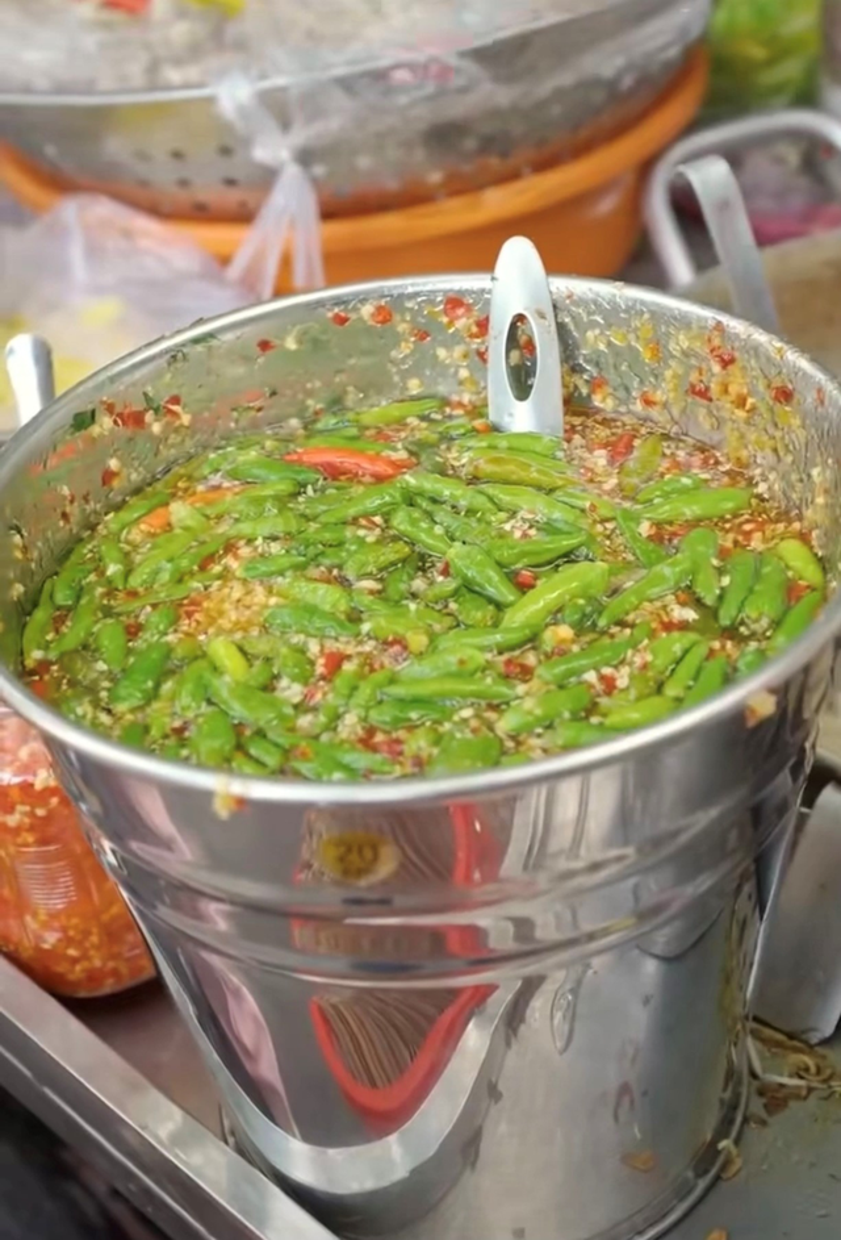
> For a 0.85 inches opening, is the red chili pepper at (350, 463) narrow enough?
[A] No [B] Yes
[B]
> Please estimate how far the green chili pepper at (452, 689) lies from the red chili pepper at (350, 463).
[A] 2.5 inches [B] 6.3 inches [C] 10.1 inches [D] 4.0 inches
[B]
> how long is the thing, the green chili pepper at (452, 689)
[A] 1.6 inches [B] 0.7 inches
[A]
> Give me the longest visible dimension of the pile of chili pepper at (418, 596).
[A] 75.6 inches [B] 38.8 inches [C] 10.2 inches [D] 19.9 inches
[C]
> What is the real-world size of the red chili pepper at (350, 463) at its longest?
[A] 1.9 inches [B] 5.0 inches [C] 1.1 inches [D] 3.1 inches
[A]
